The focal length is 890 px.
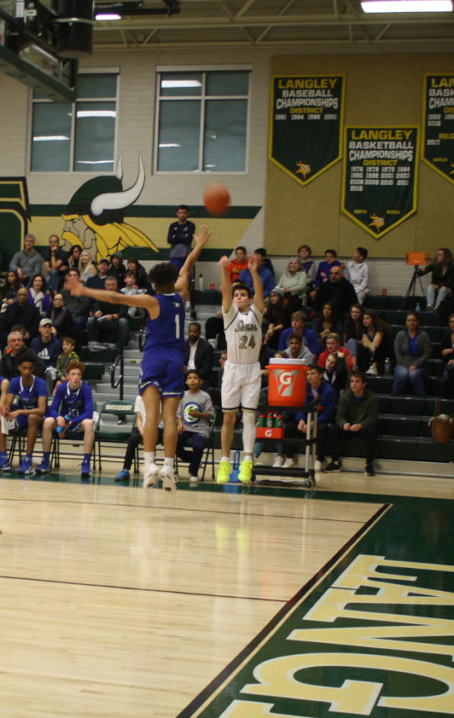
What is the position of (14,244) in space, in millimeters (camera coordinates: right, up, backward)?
(-4973, 2683, -20828)

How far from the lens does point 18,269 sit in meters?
18.0

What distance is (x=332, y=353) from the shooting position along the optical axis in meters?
13.7

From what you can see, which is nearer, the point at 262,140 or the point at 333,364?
the point at 333,364

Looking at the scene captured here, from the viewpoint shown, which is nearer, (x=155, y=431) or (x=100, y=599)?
(x=100, y=599)

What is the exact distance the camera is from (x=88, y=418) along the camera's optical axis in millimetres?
11422

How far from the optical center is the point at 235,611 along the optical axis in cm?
499

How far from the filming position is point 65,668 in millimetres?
3863

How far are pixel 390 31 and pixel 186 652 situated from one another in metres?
17.0

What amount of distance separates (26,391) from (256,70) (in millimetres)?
11016

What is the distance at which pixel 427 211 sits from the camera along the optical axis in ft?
61.3

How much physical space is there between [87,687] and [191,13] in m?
17.2

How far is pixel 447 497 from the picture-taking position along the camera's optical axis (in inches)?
416

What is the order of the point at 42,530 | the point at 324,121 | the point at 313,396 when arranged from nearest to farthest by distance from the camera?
the point at 42,530 < the point at 313,396 < the point at 324,121

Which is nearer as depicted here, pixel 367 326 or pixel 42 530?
pixel 42 530

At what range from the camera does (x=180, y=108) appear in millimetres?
20219

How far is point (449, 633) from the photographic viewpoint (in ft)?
15.3

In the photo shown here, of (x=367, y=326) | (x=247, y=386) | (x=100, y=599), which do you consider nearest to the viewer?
(x=100, y=599)

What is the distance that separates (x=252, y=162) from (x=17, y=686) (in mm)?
17108

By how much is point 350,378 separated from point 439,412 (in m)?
1.61

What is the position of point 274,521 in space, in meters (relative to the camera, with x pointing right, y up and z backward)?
(0.44, -1.51, -8.27)

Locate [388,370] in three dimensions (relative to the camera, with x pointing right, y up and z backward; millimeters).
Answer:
(2789, -199, -15305)

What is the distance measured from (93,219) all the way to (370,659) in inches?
685
